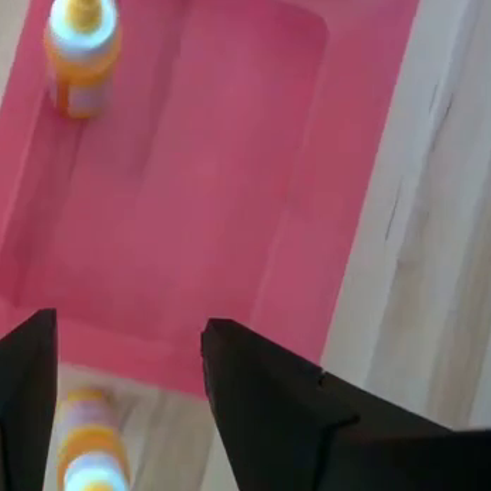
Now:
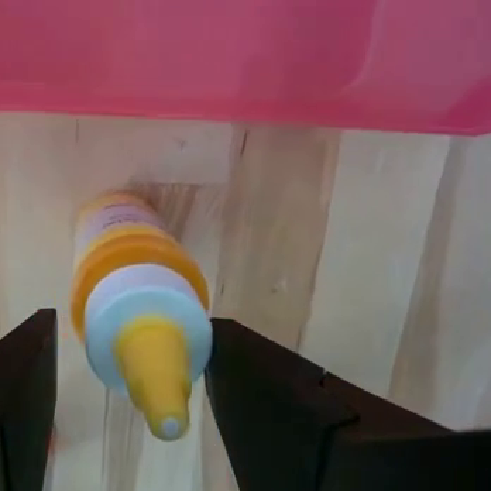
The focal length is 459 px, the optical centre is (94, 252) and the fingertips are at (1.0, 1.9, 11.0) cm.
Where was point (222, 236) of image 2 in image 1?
[147, 433]
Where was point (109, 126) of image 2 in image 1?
[95, 348]
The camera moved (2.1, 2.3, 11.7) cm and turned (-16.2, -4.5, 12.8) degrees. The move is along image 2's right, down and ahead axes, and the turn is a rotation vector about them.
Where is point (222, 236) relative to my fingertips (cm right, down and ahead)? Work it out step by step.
Match in image 1: (147, 433)
Lens distortion: small
Without the rotation = (147, 433) rotated by (16.2, 4.5, -12.8) degrees = (202, 278)
Disparity in y = 278 - 236 = 42 px
Pixels from centre = 278 - 252 = 26 px
Depth = (focal length * move down - pixels from centre * move ahead) / disparity = (459 * 2.3 - 26 * 11.7) / 42 = (1055.7 - 304.2) / 42 = 751.5 / 42 = 17.9 cm
Right of the camera = (x - centre x) * depth / focal length = (222 - 94) * 17.9 / 459 = 5.0 cm
Down from the camera = (y - centre y) * depth / focal length = (236 - 252) * 17.9 / 459 = -0.6 cm
From the fingertips = (right, down, depth) - fingertips = (5.0, -0.6, 17.9) - (1.0, 1.9, 11.0) = (4.0, -2.5, 6.9) cm
Between the fingers? no
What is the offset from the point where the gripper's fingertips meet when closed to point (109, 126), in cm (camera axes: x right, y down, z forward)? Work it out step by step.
Match in image 1: (95, 348)
Lens distortion: small
Without the rotation = (95, 348) rotated by (16.2, 4.5, -12.8) degrees = (137, 211)
Disparity in y = 211 - 126 = 85 px
Pixels from centre = 211 - 252 = -41 px
Depth = (focal length * move down - pixels from centre * move ahead) / disparity = (459 * 2.3 - (-41) * 11.7) / 85 = (1055.7 - (-479.7)) / 85 = 1535.4 / 85 = 18.1 cm
Right of the camera = (x - centre x) * depth / focal length = (109 - 94) * 18.1 / 459 = 0.6 cm
Down from the camera = (y - centre y) * depth / focal length = (126 - 252) * 18.1 / 459 = -5.0 cm
From the fingertips = (right, down, depth) - fingertips = (0.6, -5.0, 18.1) - (1.0, 1.9, 11.0) = (-0.4, -6.9, 7.1) cm
Between the fingers? no
